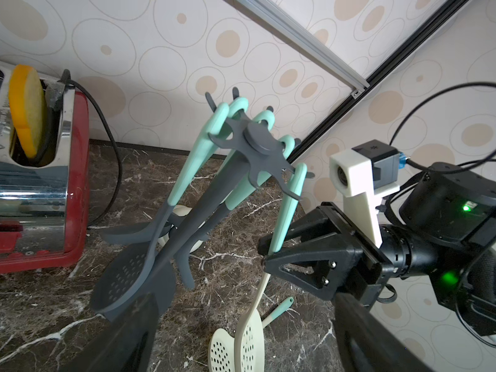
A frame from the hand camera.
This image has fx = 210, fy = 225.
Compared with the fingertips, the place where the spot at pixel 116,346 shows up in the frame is lower.
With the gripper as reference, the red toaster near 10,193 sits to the left.
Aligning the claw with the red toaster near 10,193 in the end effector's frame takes 27 centimetres left and 3 centimetres down.
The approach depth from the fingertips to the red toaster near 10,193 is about 15 centimetres.
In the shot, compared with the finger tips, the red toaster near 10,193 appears higher.
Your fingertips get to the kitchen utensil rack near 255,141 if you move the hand 1 centimetre to the right, 4 centimetres up and 10 centimetres forward.
